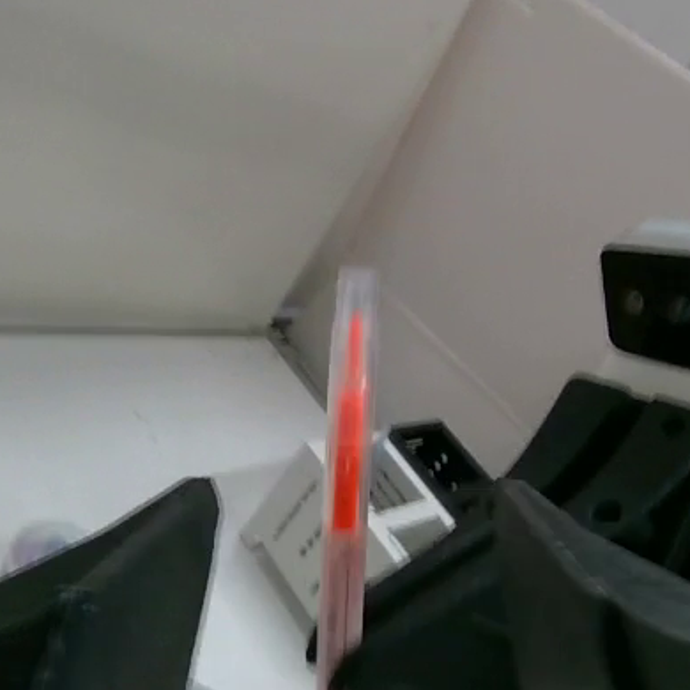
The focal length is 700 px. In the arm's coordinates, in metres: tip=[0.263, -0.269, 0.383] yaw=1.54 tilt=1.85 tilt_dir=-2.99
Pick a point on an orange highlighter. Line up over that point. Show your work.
Orange highlighter: at (351, 349)
Where the gripper would land: (354, 492)
Error right in the picture ≈ -0.017 m
Error up in the picture ≈ 0.003 m
Picture right, in the arm's axes = (cos(yaw), sin(yaw)) = (cos(1.54), sin(1.54)) = (0.031, 1.000)
Picture up, in the arm's axes = (-sin(yaw), cos(yaw)) = (-1.000, 0.031)
Move = error right · picture right + error up · picture up = -0.017 · (0.031, 1.000) + 0.003 · (-1.000, 0.031) = (-0.004, -0.017) m
Goal = tip + move = (0.263, -0.269) + (-0.004, -0.017) = (0.259, -0.286) m
Length of the move = √((-0.004)² + (-0.017)²) = 0.017 m
Lined up before moving (within 0.02 m)? 0.017 < 0.02, so yes
